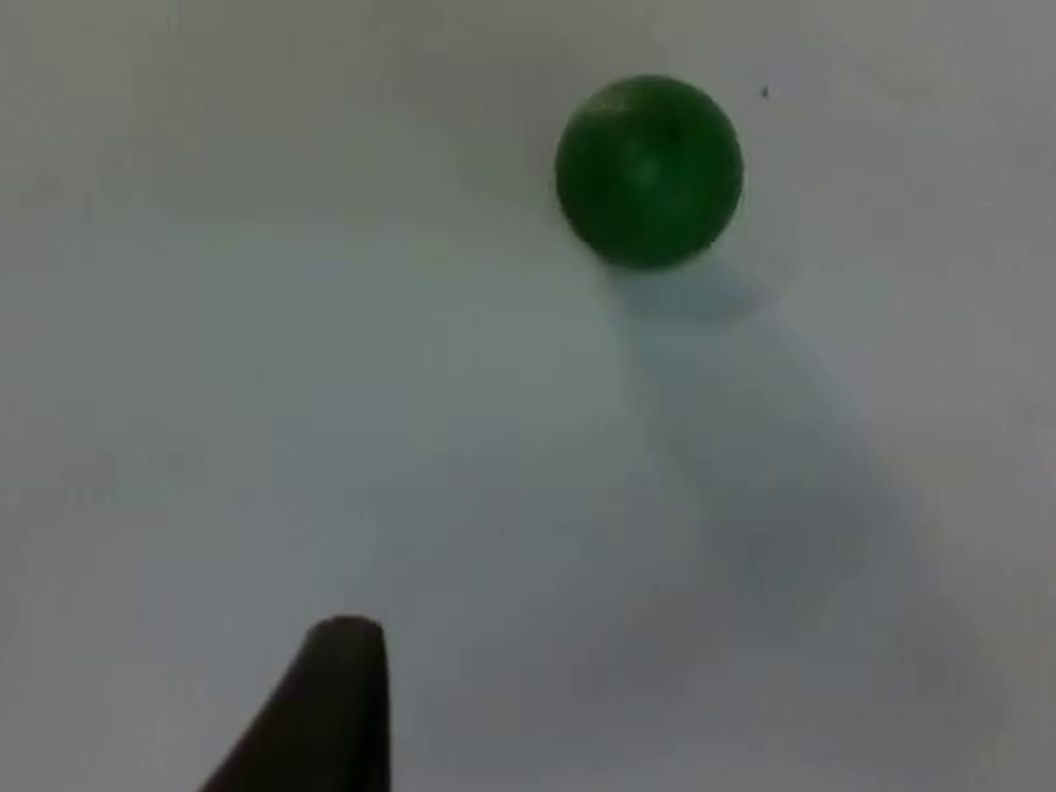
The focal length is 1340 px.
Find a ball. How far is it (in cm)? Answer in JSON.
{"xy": [647, 170], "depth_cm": 30.6}
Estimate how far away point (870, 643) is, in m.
0.300
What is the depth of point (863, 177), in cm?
35.4
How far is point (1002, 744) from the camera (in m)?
0.293
